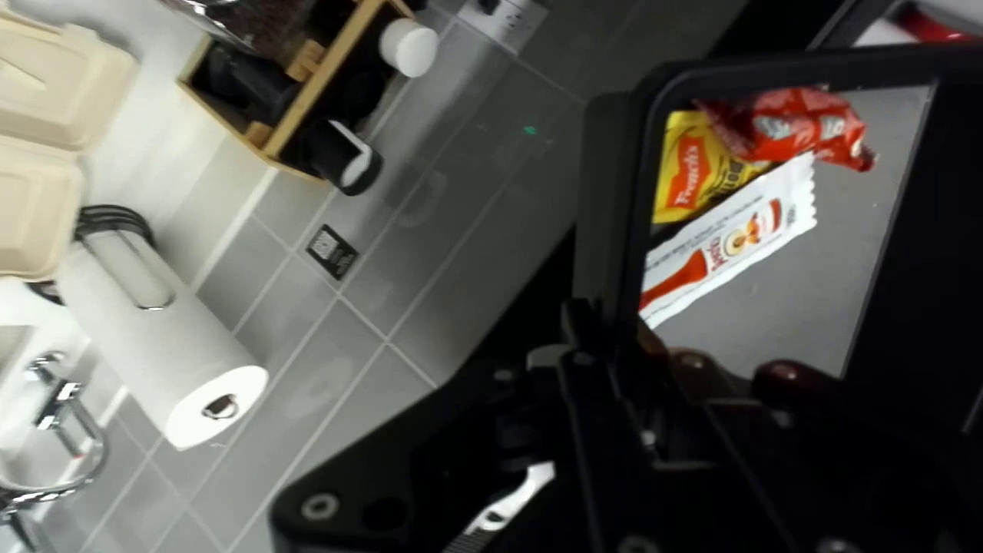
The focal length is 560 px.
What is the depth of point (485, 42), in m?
0.740
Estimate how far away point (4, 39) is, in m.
0.557
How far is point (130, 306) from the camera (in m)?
0.675
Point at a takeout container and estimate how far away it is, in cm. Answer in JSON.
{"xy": [38, 200], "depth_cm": 65.8}
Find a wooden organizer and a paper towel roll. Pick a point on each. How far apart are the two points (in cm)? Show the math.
Wooden organizer: pixel (269, 146), depth ≈ 67.7 cm
Paper towel roll: pixel (165, 339), depth ≈ 66.7 cm
Gap across the image ≈ 25.9 cm
Depth gap = 67.7 − 66.7 = 1.0 cm
Distance = √(gap across the image² + depth gap²) = √(25.9² + 1.0²) = 25.9 cm
